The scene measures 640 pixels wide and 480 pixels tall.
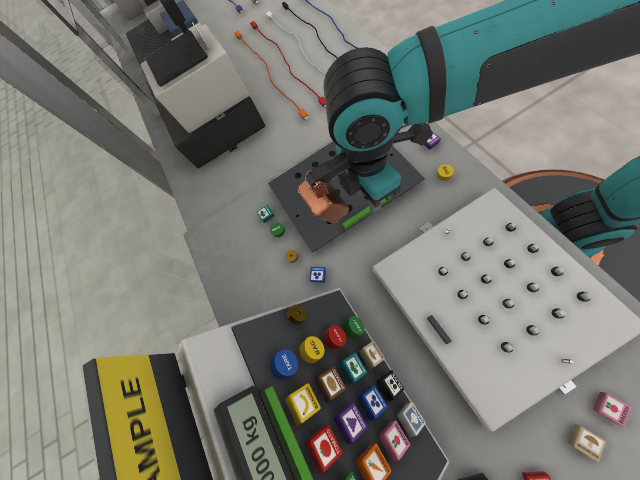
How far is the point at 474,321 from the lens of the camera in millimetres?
452

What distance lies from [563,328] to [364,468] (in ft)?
1.237

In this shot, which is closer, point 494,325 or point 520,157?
point 494,325

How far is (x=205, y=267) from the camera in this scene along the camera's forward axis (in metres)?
0.635

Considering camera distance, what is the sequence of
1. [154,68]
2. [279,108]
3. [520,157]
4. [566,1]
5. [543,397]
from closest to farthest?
[566,1]
[543,397]
[154,68]
[279,108]
[520,157]

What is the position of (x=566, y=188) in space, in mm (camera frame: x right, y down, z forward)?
(885, -185, 952)

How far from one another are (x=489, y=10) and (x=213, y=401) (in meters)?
0.467

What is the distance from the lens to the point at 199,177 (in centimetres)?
77.8

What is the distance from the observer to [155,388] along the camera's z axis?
279mm

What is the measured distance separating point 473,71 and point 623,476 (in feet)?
1.927

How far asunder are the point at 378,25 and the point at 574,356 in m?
2.512

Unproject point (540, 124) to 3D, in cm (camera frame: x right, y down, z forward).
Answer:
(127.0, -66.5, 152.8)

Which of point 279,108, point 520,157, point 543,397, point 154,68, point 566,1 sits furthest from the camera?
point 520,157

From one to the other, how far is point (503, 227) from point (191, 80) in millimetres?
730

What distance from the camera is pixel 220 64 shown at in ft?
2.005

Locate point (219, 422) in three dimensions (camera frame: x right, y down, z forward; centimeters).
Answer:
(-10.3, 18.7, 27.1)

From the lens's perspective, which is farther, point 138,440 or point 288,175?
point 288,175

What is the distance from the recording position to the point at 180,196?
2.519 ft

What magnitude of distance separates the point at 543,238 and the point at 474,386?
0.939 feet

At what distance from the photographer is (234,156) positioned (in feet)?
2.555

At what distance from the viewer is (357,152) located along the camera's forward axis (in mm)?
338

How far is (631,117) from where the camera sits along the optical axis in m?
1.436

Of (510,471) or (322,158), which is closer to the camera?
(510,471)
